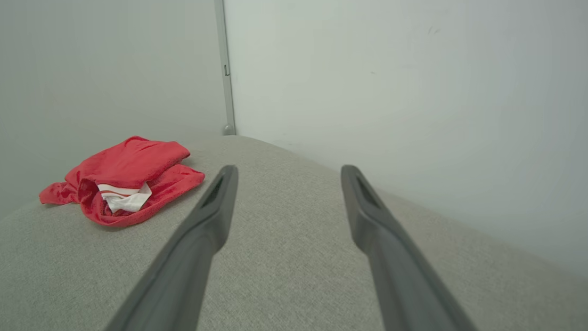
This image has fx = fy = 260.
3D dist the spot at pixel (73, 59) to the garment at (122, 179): 48.5 cm
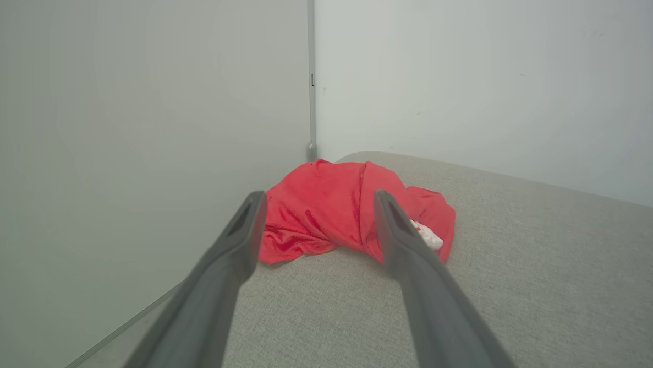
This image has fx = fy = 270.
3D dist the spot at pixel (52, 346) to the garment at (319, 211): 50.7 cm
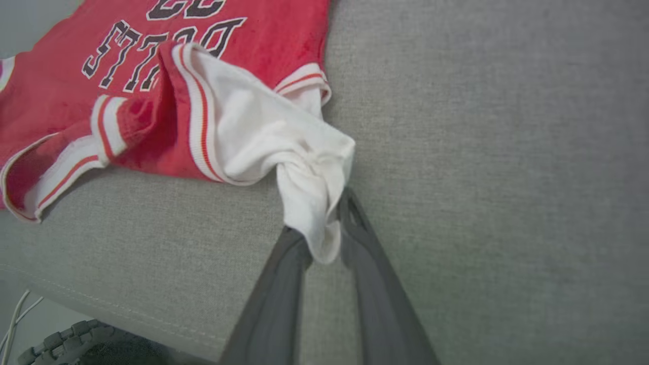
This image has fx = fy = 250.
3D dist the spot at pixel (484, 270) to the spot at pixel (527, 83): 10.0 cm
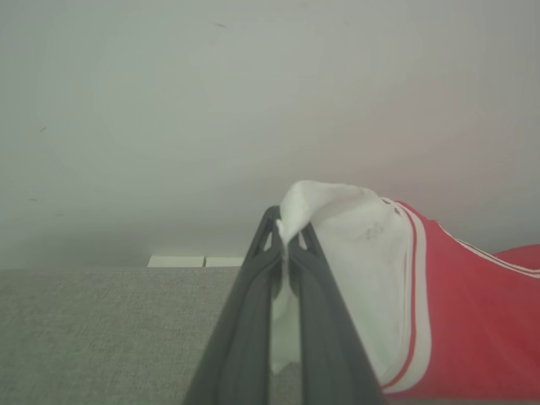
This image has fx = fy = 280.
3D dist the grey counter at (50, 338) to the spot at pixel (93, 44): 25.8 cm
